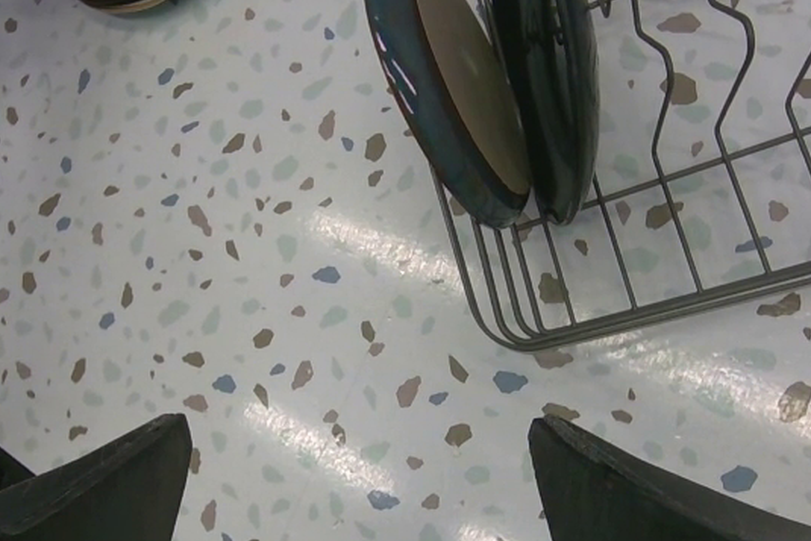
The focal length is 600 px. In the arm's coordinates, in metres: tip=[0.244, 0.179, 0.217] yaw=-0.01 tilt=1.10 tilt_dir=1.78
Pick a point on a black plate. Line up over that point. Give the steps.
Black plate: pixel (543, 26)
Where the gripper would land: (500, 447)
Gap right in the image ≈ 0.045 m
Gap up in the image ≈ 0.151 m
Image right, in the arm's axes = (cos(yaw), sin(yaw)) = (cos(-0.01), sin(-0.01)) = (1.000, -0.010)
Image up, in the arm's axes = (-sin(yaw), cos(yaw)) = (0.010, 1.000)
Move = gap right · image right + gap up · image up = 0.045 · (1.000, -0.010) + 0.151 · (0.010, 1.000) = (0.047, 0.151) m
New position = tip + move = (0.244, 0.179) + (0.047, 0.151) = (0.291, 0.330) m
Length of the move = √(0.047² + 0.151²) = 0.158 m
Lined up before the move (within 0.02 m)? 0.158 ≥ 0.02, so no
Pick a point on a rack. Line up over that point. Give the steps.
Rack: pixel (537, 314)
Where the gripper would land: (500, 447)
Gap right in the image ≈ 0.024 m
Gap up in the image ≈ 0.073 m
Image right, in the arm's axes = (cos(yaw), sin(yaw)) = (cos(-0.01), sin(-0.01)) = (1.000, -0.010)
Image up, in the arm's axes = (-sin(yaw), cos(yaw)) = (0.010, 1.000)
Move = gap right · image right + gap up · image up = 0.024 · (1.000, -0.010) + 0.073 · (0.010, 1.000) = (0.025, 0.073) m
New position = tip + move = (0.244, 0.179) + (0.025, 0.073) = (0.269, 0.252) m
Length of the move = √(0.025² + 0.073²) = 0.077 m
Lined up before the move (within 0.02 m)? 0.077 ≥ 0.02, so no
